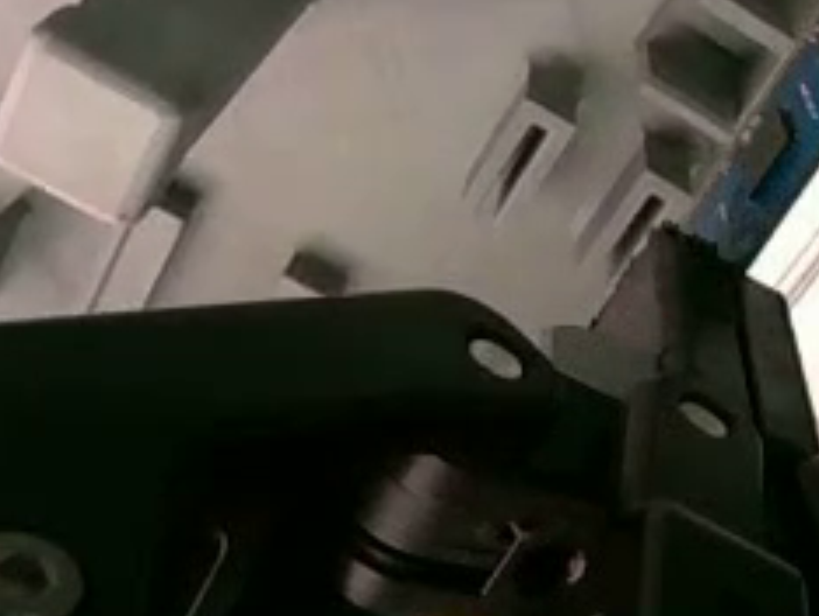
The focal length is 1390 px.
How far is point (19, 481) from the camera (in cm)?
7.8
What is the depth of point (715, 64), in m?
0.35
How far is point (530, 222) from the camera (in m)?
0.39
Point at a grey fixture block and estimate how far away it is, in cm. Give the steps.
Position in the image: (127, 71)
Edges: (85, 1), (221, 111)
Size in the image = √((221 - 85)² + (111 - 1)²) = 175 px
Physical size ≈ 2.9 cm
Depth = focal length × physical size / size in the image = 1390 × 2.9 / 175 = 23.0 cm
